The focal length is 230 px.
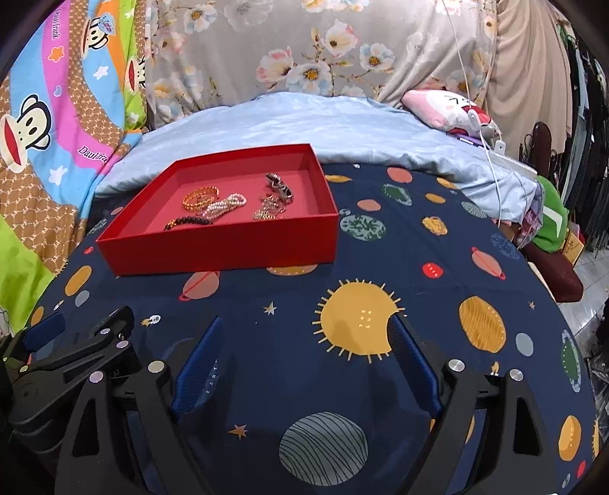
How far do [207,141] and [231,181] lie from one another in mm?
218

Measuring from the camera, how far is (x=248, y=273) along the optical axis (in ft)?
0.674

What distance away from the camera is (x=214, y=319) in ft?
0.345

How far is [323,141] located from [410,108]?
785mm

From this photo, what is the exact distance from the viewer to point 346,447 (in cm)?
9.9

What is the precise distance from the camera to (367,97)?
959 millimetres

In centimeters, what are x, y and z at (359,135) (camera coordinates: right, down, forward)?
(12.5, -28.5, 49.5)

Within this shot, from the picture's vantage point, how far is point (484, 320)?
15.3 centimetres

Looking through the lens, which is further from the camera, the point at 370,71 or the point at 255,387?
the point at 370,71

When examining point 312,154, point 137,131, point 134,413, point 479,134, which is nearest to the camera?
point 134,413

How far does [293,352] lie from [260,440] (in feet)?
0.212

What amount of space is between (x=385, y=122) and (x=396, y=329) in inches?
32.58

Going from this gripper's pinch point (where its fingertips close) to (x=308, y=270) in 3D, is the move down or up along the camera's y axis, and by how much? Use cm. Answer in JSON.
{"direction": "up", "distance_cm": 2.5}

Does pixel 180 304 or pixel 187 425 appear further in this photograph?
pixel 180 304

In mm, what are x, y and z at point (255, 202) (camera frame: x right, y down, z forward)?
(-68, -72, 307)

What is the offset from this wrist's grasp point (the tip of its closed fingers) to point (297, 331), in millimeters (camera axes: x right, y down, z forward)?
(-7, 17, 34)

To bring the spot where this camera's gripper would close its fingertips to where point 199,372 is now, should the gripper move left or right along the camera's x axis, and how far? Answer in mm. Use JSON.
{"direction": "left", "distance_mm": 44}

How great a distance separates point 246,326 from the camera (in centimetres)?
16.6

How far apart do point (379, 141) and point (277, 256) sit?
1.303 feet

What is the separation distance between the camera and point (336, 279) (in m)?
0.197

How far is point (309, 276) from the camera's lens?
0.201 m

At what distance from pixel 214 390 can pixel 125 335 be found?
6.9 centimetres

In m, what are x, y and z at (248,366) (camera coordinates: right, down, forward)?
(-0.038, 0.073, 0.142)

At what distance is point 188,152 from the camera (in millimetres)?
424

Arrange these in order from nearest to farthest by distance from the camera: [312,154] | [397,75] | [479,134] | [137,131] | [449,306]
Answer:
[449,306]
[312,154]
[479,134]
[137,131]
[397,75]

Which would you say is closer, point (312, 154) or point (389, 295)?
point (389, 295)

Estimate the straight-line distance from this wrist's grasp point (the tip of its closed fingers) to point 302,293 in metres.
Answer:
0.059
